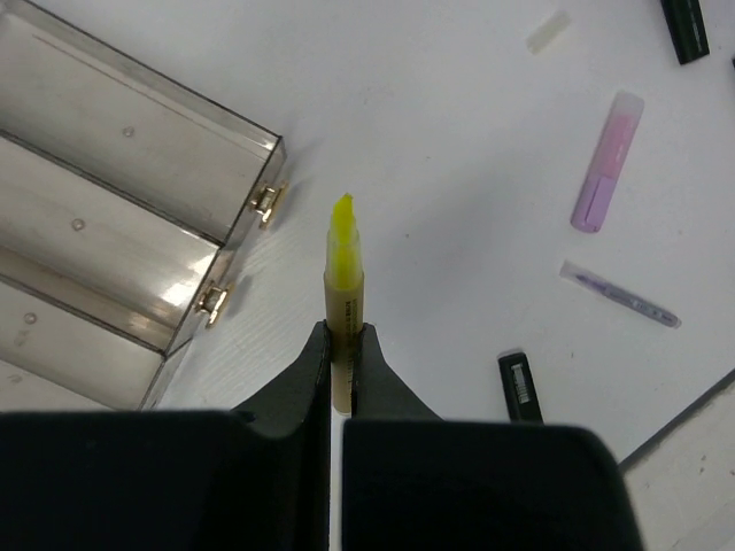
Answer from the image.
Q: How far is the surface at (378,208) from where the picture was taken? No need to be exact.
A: About 14 inches.
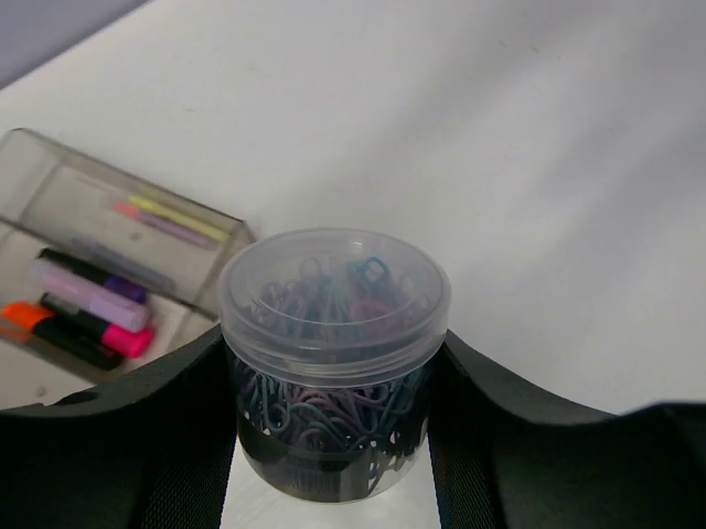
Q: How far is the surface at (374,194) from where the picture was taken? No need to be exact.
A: About 17 inches.
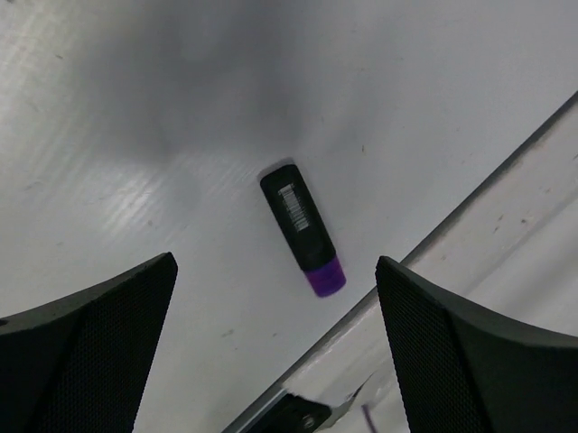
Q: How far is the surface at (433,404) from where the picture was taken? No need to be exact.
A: About 4 inches.
